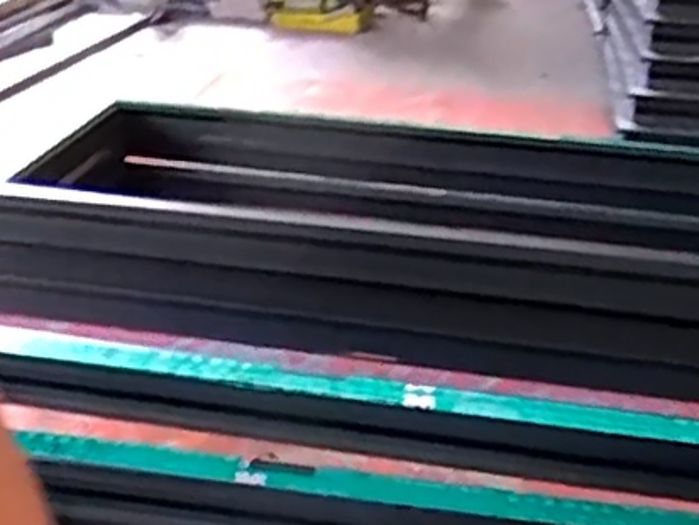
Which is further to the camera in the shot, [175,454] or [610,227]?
[610,227]

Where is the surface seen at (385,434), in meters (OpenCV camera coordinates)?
(0.038, 0.182, 1.047)

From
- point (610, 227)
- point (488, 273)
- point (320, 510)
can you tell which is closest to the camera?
point (320, 510)

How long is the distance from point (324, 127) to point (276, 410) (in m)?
0.925

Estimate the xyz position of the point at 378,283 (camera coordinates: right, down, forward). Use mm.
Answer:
(43, 32, 1482)

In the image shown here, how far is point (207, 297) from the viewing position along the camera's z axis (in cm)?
154.7

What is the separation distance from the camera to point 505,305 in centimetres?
144.5

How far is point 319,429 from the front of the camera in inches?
41.69

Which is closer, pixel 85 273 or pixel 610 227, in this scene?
pixel 85 273

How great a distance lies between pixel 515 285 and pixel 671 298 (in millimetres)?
214

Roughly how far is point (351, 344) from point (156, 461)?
527mm

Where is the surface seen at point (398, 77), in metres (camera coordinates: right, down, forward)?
(0.141, -0.526, 2.911)

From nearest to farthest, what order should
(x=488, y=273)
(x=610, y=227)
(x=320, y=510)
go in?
1. (x=320, y=510)
2. (x=488, y=273)
3. (x=610, y=227)

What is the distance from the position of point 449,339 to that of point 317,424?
465mm

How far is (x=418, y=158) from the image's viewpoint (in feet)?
6.153

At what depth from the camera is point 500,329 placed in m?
1.461

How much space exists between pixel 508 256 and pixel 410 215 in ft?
1.733

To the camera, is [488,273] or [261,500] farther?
[488,273]

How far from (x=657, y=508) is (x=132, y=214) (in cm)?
90.3

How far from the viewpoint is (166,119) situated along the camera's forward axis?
1967mm

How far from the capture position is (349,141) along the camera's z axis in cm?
189.9

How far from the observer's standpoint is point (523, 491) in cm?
100.6

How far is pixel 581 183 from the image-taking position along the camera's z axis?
6.025 feet
